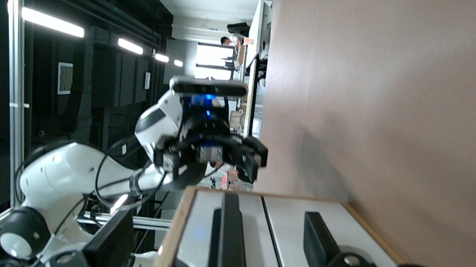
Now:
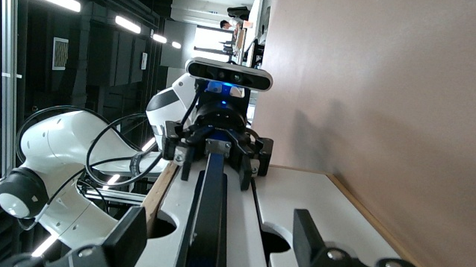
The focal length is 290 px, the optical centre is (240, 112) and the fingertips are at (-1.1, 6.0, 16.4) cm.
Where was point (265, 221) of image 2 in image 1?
[285, 265]
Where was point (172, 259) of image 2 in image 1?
out of view
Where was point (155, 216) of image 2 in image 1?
[173, 266]
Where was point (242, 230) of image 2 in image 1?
out of view
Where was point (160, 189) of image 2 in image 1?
[175, 234]
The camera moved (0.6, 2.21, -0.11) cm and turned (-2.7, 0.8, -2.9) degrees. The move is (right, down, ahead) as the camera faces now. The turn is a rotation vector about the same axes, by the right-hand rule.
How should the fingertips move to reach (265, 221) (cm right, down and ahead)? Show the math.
In image 1: (285, 265)
Lens distortion: small
Without the rotation = (285, 265) rotated by (2.7, -0.8, 2.9) degrees = (273, 250)
Shift in y = 250 − 221 = 29 px
Pixels from centre = 250 − 112 = 138 px
Depth = (focal length × move down − pixels from centre × move ahead) / shift = (290 × 2.21 − 138 × (-0.11)) / 29 = (640.9 − (-15.18)) / 29 = 656.08 / 29 = 22.6 cm
Right of the camera = (x − centre x) × depth / focal length = (265 − 240) × 22.6 / 290 = 1.9 cm
Down from the camera = (y − centre y) × depth / focal length = (221 − 112) × 22.6 / 290 = 8.5 cm
Offset = (right, down, depth) − fingertips = (1.9, 8.5, 22.6) − (-1.1, 6.0, 16.4) = (3.0, 2.5, 6.2) cm
Between the fingers? no
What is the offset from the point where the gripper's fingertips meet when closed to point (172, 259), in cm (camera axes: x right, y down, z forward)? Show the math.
In image 1: out of view, so can't triangulate
Estimated depth ≈ 16.8 cm
Right of the camera = (x − centre x) × depth / focal length = (172 − 240) × 16.8 / 290 = -3.9 cm
Down from the camera = (y − centre y) × depth / focal length = (259 − 112) × 16.8 / 290 = 8.5 cm
Offset = (right, down, depth) − fingertips = (-3.9, 8.5, 16.8) − (-1.1, 6.0, 16.4) = (-2.8, 2.5, 0.4) cm
Between the fingers? no
